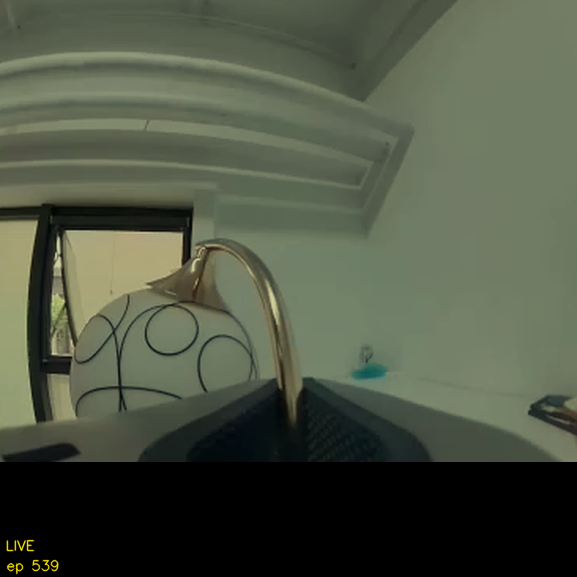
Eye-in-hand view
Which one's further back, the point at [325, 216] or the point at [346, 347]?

The more distant is the point at [325, 216].

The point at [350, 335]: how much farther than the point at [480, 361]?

0.55 m, approximately.

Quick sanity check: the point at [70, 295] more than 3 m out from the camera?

no

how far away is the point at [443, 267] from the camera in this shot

The camera is 0.95 m from the point at [443, 267].

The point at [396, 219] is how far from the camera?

Roughly 1.26 m from the viewpoint.

